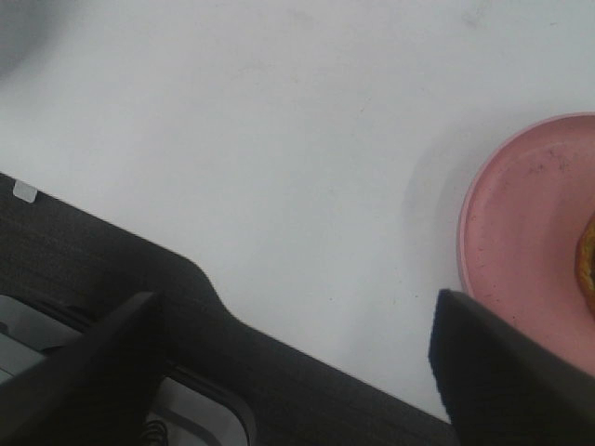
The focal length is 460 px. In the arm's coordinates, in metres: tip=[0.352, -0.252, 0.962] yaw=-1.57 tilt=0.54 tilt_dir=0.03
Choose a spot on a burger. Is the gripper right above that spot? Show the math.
Burger: pixel (588, 264)
Spot straight below the gripper: (296, 301)
Gap right in the picture ≈ 0.190 m
Gap up in the picture ≈ 0.025 m
Picture right, in the arm's axes = (cos(yaw), sin(yaw)) = (cos(-1.57), sin(-1.57)) = (0.001, -1.000)
Picture up, in the arm's axes = (-sin(yaw), cos(yaw)) = (1.000, 0.001)
Move = gap right × picture right + gap up × picture up = 0.190 × (0.001, -1.000) + 0.025 × (1.000, 0.001) = (0.025, -0.190) m
Goal = tip + move = (0.352, -0.252) + (0.025, -0.190) = (0.377, -0.442) m
Distance to move = √(0.025² + (-0.190)²) = 0.192 m
Lined up (within 0.02 m)? 0.192 ≥ 0.02, so no
